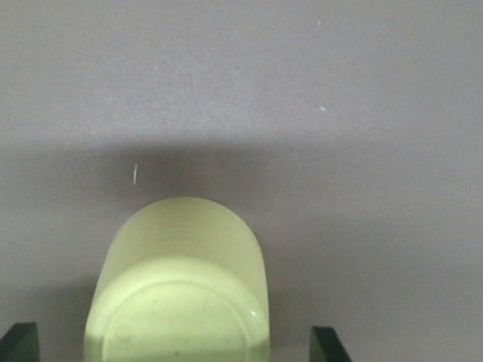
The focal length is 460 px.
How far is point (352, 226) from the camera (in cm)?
22.2
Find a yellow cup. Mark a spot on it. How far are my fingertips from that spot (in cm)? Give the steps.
Where the fingertips would meet: pixel (178, 337), depth: about 16.4 cm
Yellow cup: pixel (178, 329), depth: about 13.3 cm
Ahead = object depth - fingertip depth = 13.3 - 16.4 = -3.1 cm
Right of the fingertips: about 0.2 cm
Down from the fingertips: about -1.4 cm
Total distance = sqrt(ahead^2 + right^2 + down^2) = sqrt((-3.1)^2 + 0.2^2 + (-1.4)^2) = 3.4 cm
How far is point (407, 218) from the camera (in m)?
0.222
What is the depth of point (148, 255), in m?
0.142
